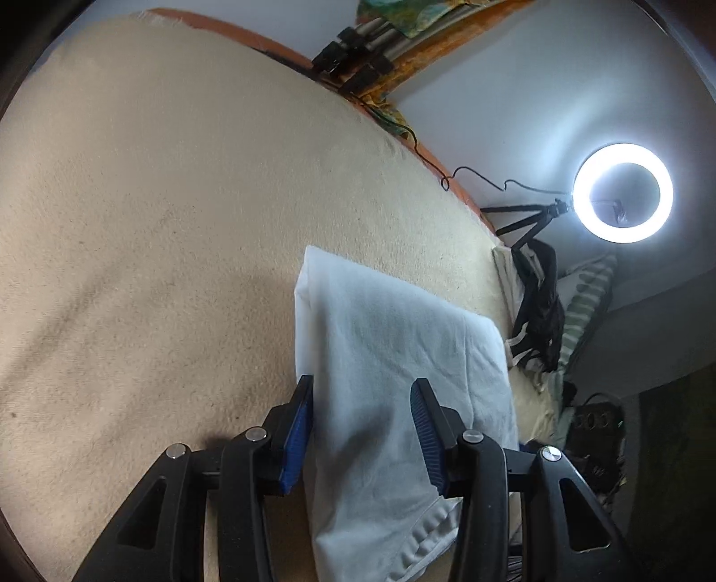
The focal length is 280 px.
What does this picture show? A black two-fingered gripper is positioned over a folded white cloth lying on a beige fabric surface, with a lit ring light in the background.
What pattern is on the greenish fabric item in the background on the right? It has stripes.
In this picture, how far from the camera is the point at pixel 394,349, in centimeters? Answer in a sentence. The camera is 13.8 cm from the point at pixel 394,349.
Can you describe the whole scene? A folded white cloth lies on a wide beige fabric-covered surface, with the black jaws of a gripper reaching in from the bottom. A glowing ring light on a black stand is at the upper right, with a dark cable running from it along the edge of the surface. Behind it are pale walls, some colorful fabric near the top, and a pile of dark and striped fabric items on the right.
